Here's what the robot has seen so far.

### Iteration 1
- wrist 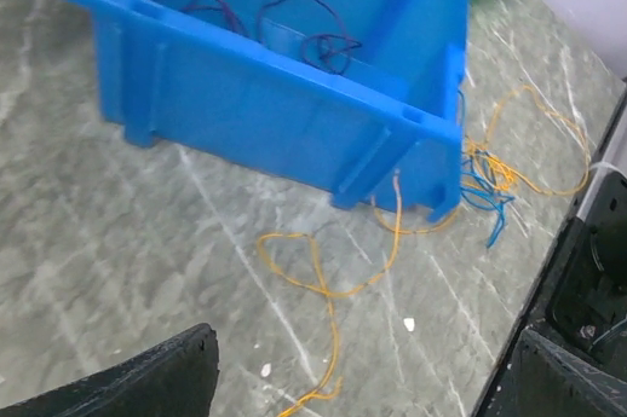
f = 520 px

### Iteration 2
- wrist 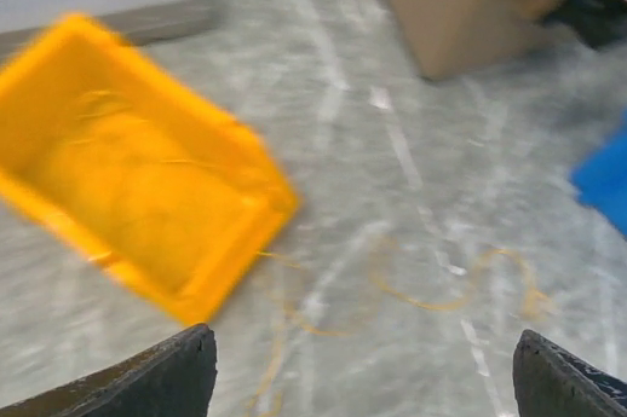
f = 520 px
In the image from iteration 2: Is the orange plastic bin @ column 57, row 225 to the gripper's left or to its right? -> left
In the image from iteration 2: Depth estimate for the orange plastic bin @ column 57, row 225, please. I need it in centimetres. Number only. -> 29.1
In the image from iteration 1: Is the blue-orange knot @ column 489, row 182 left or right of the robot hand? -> right
